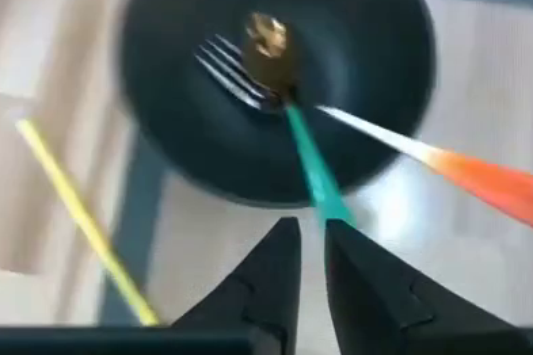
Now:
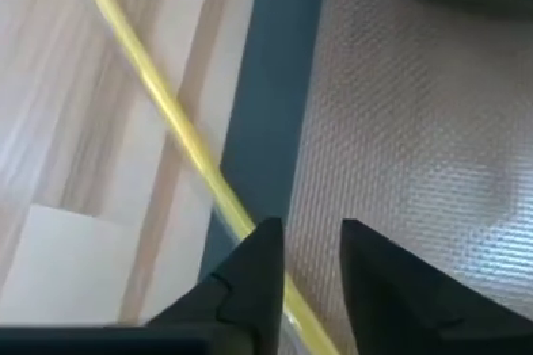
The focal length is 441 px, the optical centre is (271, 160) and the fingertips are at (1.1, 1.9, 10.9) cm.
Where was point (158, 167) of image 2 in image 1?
[71, 245]
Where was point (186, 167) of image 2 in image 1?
[89, 245]
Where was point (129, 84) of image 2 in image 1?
[51, 189]
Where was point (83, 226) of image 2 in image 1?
[26, 282]
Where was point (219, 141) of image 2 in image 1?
[109, 232]
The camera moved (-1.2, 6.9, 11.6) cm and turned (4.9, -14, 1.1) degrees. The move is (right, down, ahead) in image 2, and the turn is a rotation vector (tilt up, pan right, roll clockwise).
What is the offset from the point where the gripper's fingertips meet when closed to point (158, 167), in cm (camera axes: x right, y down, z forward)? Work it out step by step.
Same point in image 1: (71, 245)
Lens distortion: small
Corrected for the turn = (71, 245) rotated by (-4.9, 14, -1.1) degrees = (189, 280)
Shift in y = 280 - 167 = 113 px
Pixels from centre = 280 - 160 = 120 px
Depth = (focal length · move down - pixels from centre · move ahead) / shift = (441 · 6.9 - 120 · 11.6) / 113 = (3042.9 - 1392) / 113 = 1650.9 / 113 = 14.6 cm
Right of the camera = (x - centre x) · depth / focal length = (158 - 271) · 14.6 / 441 = -3.7 cm
Down from the camera = (y - centre y) · depth / focal length = (167 - 160) · 14.6 / 441 = 0.2 cm
Offset = (right, down, depth) - fingertips = (-3.7, 0.2, 14.6) - (1.1, 1.9, 10.9) = (-4.8, -1.7, 3.7) cm
If I closed now, would that point be between the fingertips? no
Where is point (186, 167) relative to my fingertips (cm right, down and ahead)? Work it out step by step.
Same point in image 1: (89, 245)
Lens distortion: small
Corrected for the turn = (89, 245) rotated by (-4.9, 14, -1.1) degrees = (205, 280)
Shift in y = 280 - 167 = 113 px
Pixels from centre = 280 - 160 = 120 px
Depth = (focal length · move down - pixels from centre · move ahead) / shift = (441 · 6.9 - 120 · 11.6) / 113 = (3042.9 - 1392) / 113 = 1650.9 / 113 = 14.6 cm
Right of the camera = (x - centre x) · depth / focal length = (186 - 271) · 14.6 / 441 = -2.8 cm
Down from the camera = (y - centre y) · depth / focal length = (167 - 160) · 14.6 / 441 = 0.2 cm
Offset = (right, down, depth) - fingertips = (-2.8, 0.2, 14.6) - (1.1, 1.9, 10.9) = (-3.9, -1.7, 3.7) cm
If I closed now, would that point be between the fingertips? no
